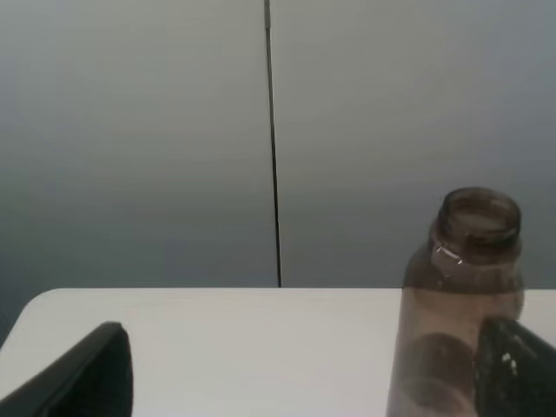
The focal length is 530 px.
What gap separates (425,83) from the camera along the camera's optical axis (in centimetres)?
56.3

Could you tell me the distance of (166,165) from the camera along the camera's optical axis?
63.6cm

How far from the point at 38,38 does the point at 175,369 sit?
0.359 metres

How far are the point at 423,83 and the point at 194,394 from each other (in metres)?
0.384

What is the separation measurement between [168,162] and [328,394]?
0.330 m

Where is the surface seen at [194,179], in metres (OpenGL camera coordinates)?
(-0.102, 0.032, -0.645)

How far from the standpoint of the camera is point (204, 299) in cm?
54.6

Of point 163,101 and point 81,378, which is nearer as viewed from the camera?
point 81,378

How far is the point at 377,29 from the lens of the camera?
0.536 metres

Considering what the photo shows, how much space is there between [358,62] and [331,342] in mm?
286

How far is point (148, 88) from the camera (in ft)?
1.885

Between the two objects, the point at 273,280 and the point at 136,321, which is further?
the point at 273,280

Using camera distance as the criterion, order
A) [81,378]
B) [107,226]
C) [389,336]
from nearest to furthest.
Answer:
[81,378], [389,336], [107,226]

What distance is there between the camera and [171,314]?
0.531 metres

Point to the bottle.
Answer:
(456, 304)

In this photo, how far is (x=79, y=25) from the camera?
1.748 feet

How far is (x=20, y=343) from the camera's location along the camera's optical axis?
50.4 centimetres

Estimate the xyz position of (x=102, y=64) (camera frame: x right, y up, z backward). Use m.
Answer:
(-0.184, 0.148, -0.560)
